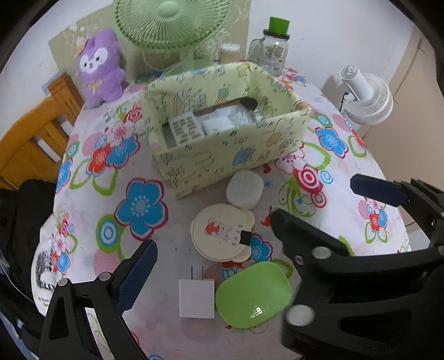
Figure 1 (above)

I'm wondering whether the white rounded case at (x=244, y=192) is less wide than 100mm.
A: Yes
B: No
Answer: A
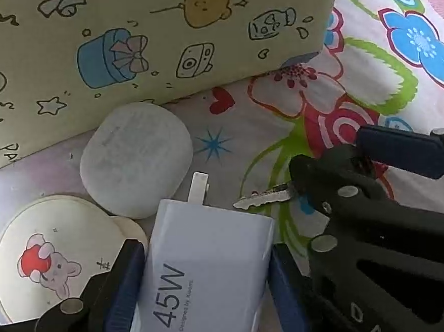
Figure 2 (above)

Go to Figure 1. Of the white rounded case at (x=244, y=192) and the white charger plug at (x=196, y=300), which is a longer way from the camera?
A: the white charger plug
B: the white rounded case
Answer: B
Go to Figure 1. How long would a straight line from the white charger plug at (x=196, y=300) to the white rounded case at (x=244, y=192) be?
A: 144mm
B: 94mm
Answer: A
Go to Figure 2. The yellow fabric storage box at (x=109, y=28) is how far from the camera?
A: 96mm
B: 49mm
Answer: A
